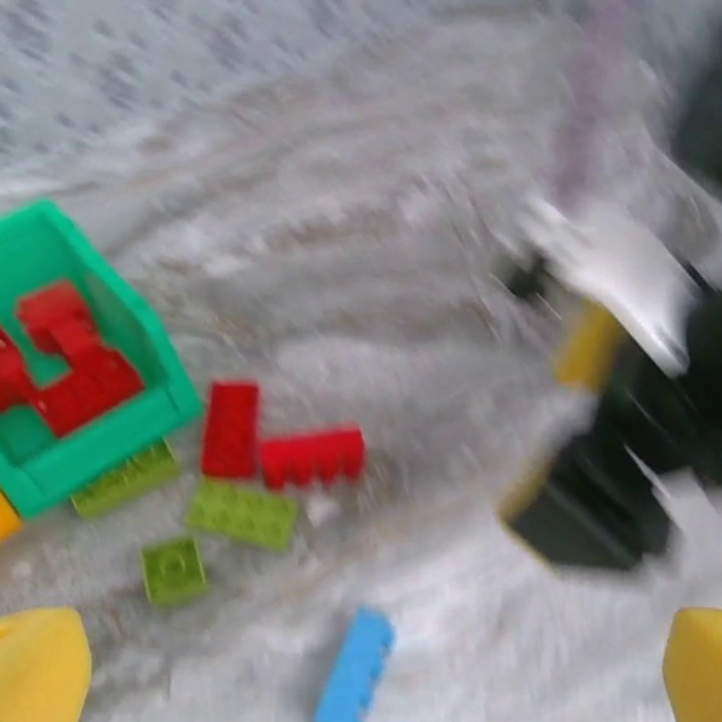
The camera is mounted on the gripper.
If paint floods the photo upward from the bottom, does the small lime brick near (175, 574) stay clear of it longer than the blue lego near (345, 702)?
Answer: yes
To make the blue lego near (345, 702) bump the small lime brick near (175, 574) by a sideways shove, should the shove go rightward or leftward, as the camera sees it?
Answer: leftward
Which direction, right or left, must x grow across the image so that the blue lego near (345, 702) gets a larger x than the small lime brick near (175, 574)?
Answer: right
